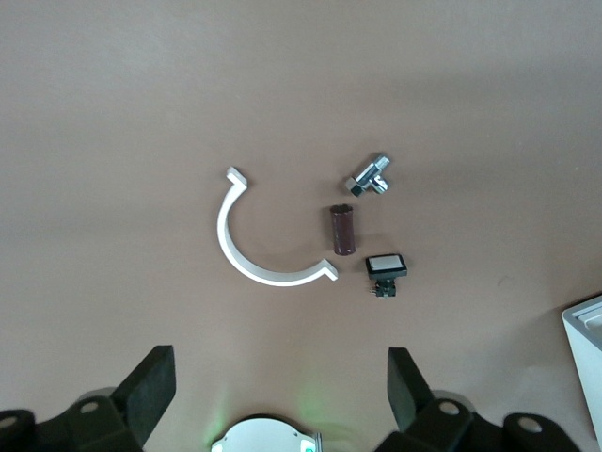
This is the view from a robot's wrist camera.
If a robot mixed up left and right and fetched what it thought was the left one of the white curved bracket and the silver fitting in this image, which would it bring, the white curved bracket or the silver fitting?
=> the silver fitting
If someone said the camera shows the silver fitting on the gripper's right, would you agree or disagree?
=> agree
